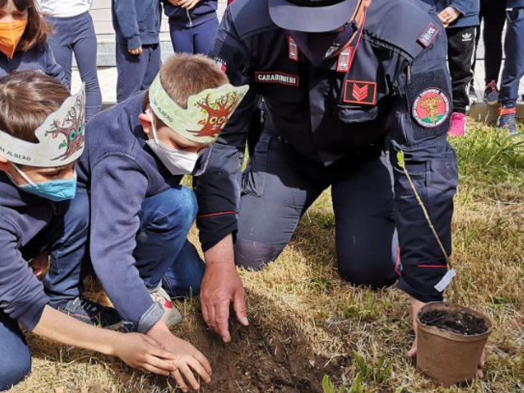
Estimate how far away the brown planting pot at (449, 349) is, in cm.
216.2
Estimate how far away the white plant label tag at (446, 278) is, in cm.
217.0
